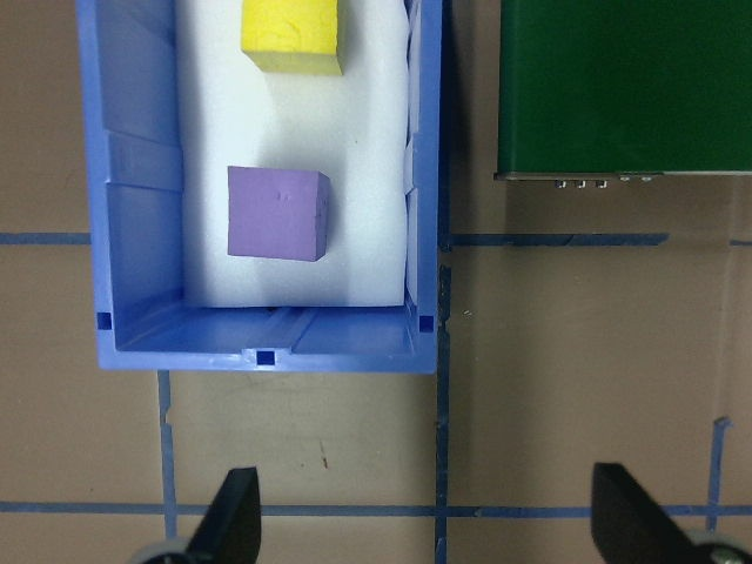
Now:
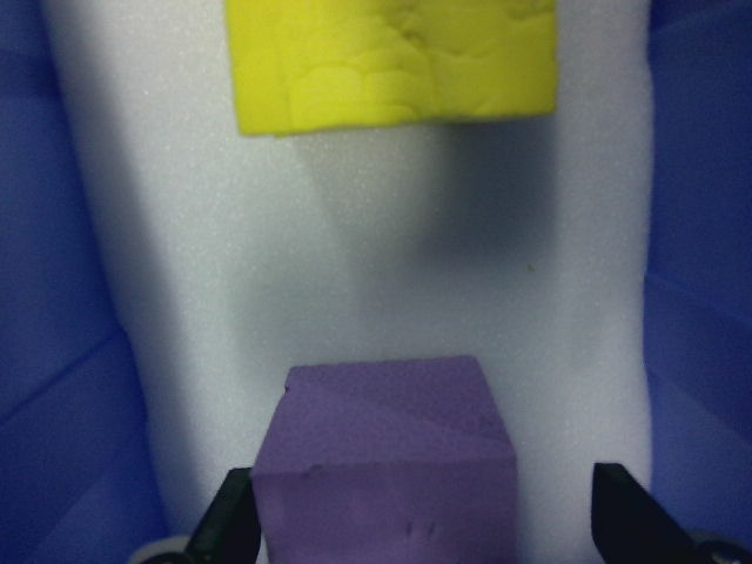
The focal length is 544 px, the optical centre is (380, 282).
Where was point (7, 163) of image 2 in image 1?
[164, 60]
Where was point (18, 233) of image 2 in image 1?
[163, 86]
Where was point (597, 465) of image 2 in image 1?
on the gripper
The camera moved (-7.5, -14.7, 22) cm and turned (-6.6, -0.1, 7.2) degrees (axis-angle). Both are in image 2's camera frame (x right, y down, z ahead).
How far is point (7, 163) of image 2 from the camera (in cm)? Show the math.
Match in image 1: (164, 60)
Lens distortion: small
Corrected for the turn = (164, 60) rotated by (6.6, 0.1, -7.2) degrees = (122, 14)
Disparity in y = 14 − 163 = -149 px
Pixels from centre = 14 − 282 = -268 px
Depth = (focal length × move down − pixels from centre × move ahead) ÷ disparity = (544 × (-14.7) − (-268) × 22) ÷ (-149) = (-7996.8 − (-5896)) ÷ (-149) = -2100.8 ÷ (-149) = 14.1 cm
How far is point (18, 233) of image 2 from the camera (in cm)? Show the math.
Match in image 1: (163, 86)
Lens distortion: small
Corrected for the turn = (163, 86) rotated by (6.6, 0.1, -7.2) degrees = (126, 43)
Disparity in y = 43 − 233 = -190 px
Pixels from centre = 43 − 282 = -239 px
Depth = (focal length × move down − pixels from centre × move ahead) ÷ disparity = (544 × (-14.7) − (-239) × 22) ÷ (-190) = (-7996.8 − (-5258)) ÷ (-190) = -2738.8 ÷ (-190) = 14.4 cm
